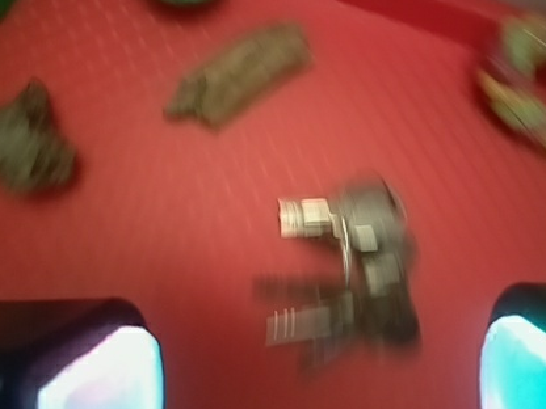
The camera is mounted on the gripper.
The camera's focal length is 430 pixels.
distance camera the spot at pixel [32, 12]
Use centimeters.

18.6 centimeters.

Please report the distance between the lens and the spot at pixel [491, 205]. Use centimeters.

20.0 centimeters.

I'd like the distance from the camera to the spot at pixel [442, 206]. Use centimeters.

19.7 centimeters.

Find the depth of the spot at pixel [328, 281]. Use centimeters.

18.8 centimeters.

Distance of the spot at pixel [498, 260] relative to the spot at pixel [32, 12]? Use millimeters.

240 millimeters.

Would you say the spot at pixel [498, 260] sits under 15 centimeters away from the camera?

No.

